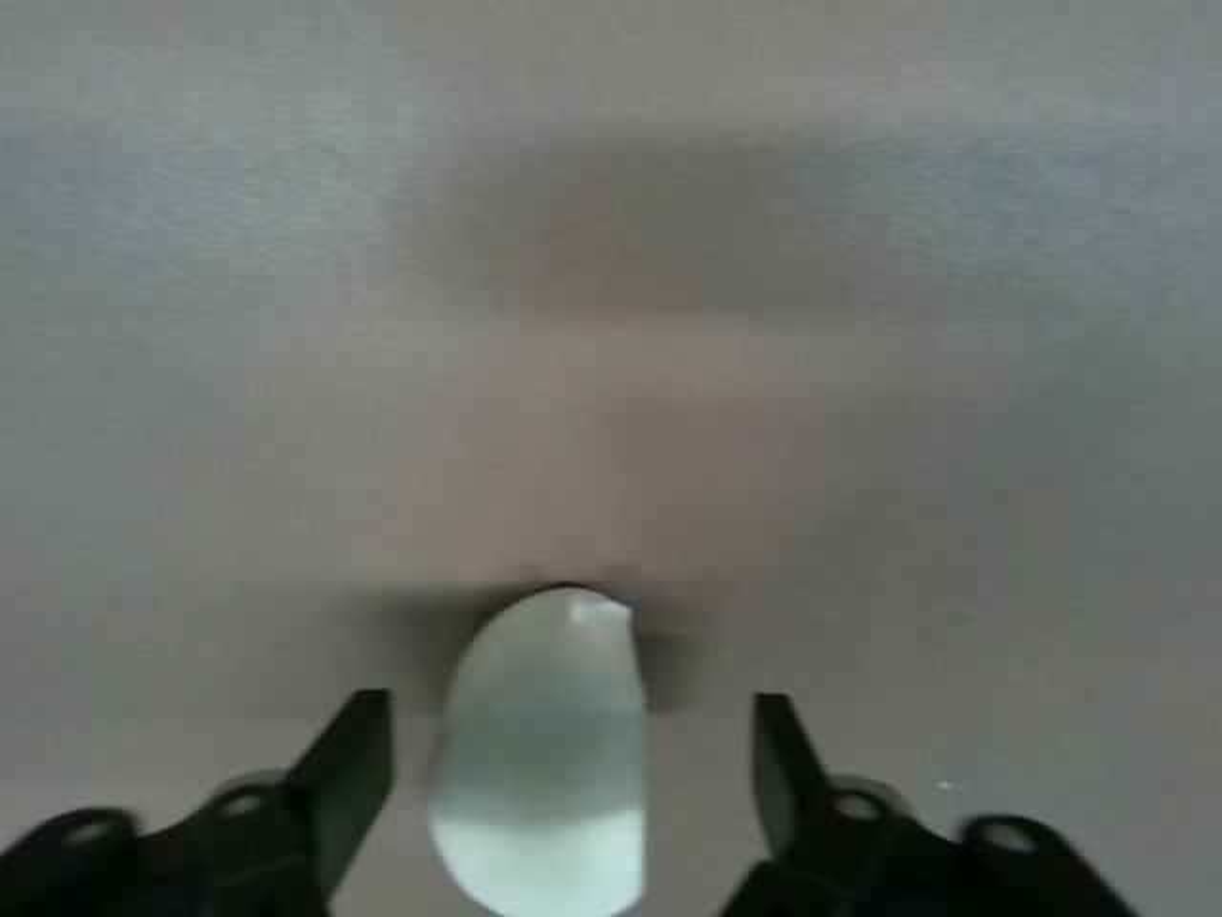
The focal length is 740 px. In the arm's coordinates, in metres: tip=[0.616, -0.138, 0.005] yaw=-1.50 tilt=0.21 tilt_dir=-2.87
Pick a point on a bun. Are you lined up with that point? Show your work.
Bun: pixel (539, 767)
Where the gripper would land: (570, 746)
Gap right in the picture: about -0.005 m
Gap up in the picture: about 0.016 m (as if seen from straight overhead; perspective puts the point's pixel below the landing spot)
Picture right, in the arm's axes = (cos(yaw), sin(yaw)) = (cos(-1.50), sin(-1.50)) = (0.071, -0.997)
Picture up, in the arm's axes = (-sin(yaw), cos(yaw)) = (0.997, 0.071)
Move = gap right * picture right + gap up * picture up = -0.005 * (0.071, -0.997) + 0.016 * (0.997, 0.071) = (0.016, 0.006) m
New position = tip + move = (0.616, -0.138) + (0.016, 0.006) = (0.632, -0.132) m
Distance to move = sqrt(0.016^2 + 0.006^2) = 0.017 m
Lined up (within 0.02 m)? 0.017 < 0.02, so yes
